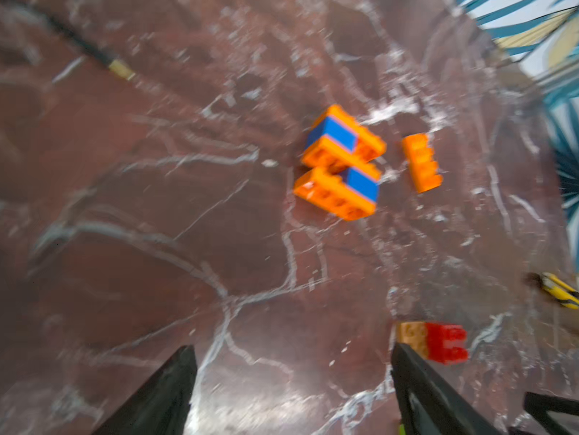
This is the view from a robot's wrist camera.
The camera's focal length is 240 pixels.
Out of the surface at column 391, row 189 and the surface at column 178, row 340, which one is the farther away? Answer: surface at column 391, row 189
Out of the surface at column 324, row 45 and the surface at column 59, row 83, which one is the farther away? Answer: surface at column 324, row 45
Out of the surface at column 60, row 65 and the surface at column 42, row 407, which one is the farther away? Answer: surface at column 60, row 65
